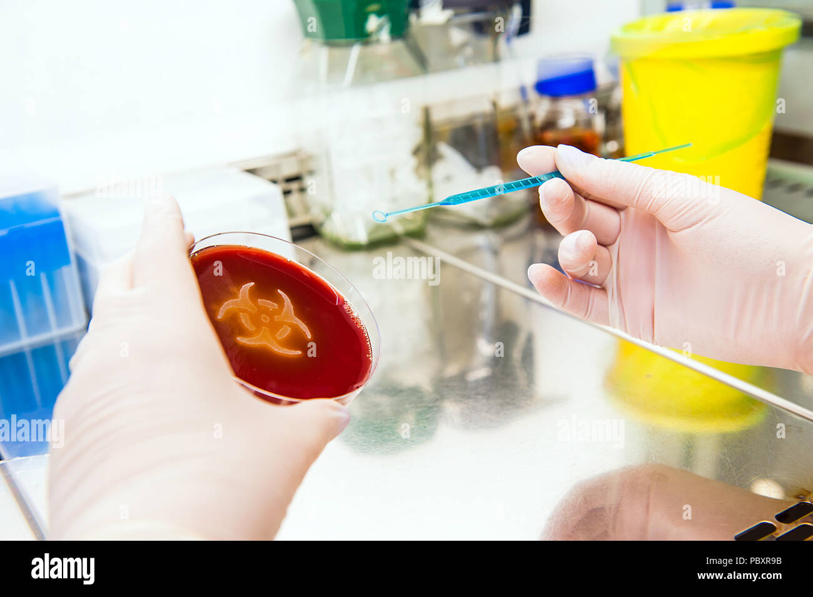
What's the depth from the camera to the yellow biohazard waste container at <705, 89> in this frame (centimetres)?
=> Roughly 97 centimetres
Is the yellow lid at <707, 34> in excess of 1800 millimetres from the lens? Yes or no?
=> No
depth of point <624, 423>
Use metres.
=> Roughly 0.81 metres
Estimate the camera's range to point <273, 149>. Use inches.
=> Roughly 44 inches
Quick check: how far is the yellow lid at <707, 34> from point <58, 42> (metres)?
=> Roughly 0.57 metres
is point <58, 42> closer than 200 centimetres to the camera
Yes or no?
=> Yes
